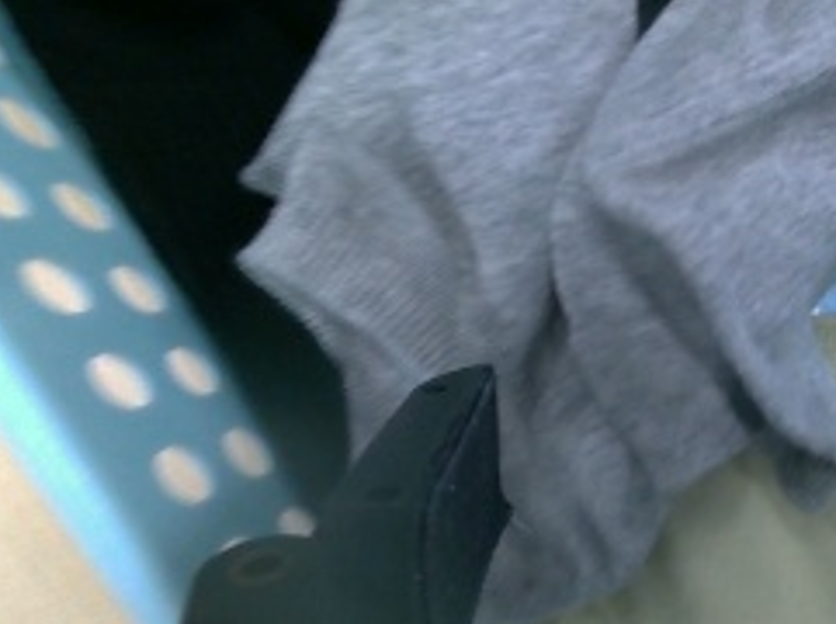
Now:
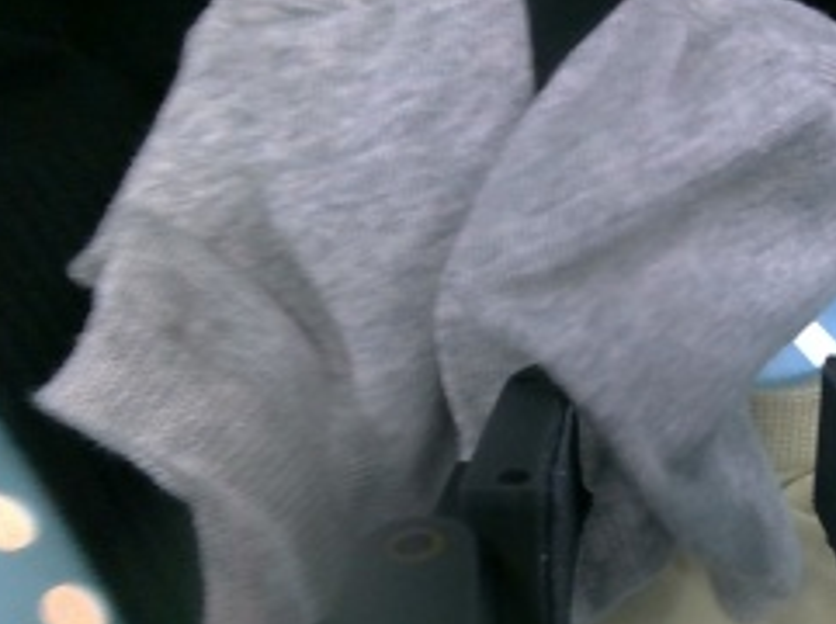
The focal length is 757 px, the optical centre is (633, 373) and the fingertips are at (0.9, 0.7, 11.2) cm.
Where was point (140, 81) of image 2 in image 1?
[290, 31]
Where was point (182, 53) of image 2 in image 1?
out of view
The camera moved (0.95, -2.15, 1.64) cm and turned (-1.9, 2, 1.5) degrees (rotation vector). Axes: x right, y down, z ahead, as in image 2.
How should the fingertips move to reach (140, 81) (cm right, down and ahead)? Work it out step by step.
In image 1: (290, 31)
Lens distortion: small
Without the rotation = (290, 31) rotated by (1.9, -2, -1.5) degrees = (242, 4)
Shift in x = 242 - 140 = 102 px
Pixels from centre = 242 - 633 = -391 px
Depth = (focal length · move right - pixels from centre · move ahead) / shift = (757 · 0.95 - (-391) · 1.64) / 102 = (719.15 - (-641.24)) / 102 = 1360.39 / 102 = 13.3 cm
Right of the camera ≈ -8.8 cm
Down from the camera ≈ -5.2 cm
From the fingertips = (right, down, depth) - fingertips = (-8.8, -5.2, 13.3) - (0.9, 0.7, 11.2) = (-9.7, -5.9, 2.1) cm
Would the fingertips close on that exact spot? no
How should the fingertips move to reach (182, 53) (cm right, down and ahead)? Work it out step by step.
In image 1: out of view, so can't triangulate
Estimated depth ≈ 12.7 cm
Right of the camera = (x - centre x) · depth / focal length = (182 - 633) · 12.7 / 757 = -7.6 cm
Down from the camera = (y - centre y) · depth / focal length = (53 - 373) · 12.7 / 757 = -5.4 cm
From the fingertips = (right, down, depth) - fingertips = (-7.6, -5.4, 12.7) - (0.9, 0.7, 11.2) = (-8.5, -6.1, 1.5) cm
Would the fingertips close on that exact spot? no
